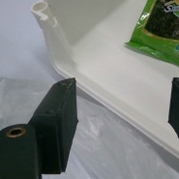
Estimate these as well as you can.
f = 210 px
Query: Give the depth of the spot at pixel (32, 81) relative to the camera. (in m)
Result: That's 0.286m.
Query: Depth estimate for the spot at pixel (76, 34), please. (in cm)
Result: Depth: 29.3cm.
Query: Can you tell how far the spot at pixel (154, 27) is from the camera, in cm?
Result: Somewhere near 25.5cm.
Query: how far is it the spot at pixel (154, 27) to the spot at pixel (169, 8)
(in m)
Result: Close to 0.029m.
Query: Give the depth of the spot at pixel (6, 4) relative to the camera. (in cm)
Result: It's roughly 41.1cm from the lens.
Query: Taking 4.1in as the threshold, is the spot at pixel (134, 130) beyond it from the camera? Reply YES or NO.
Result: YES
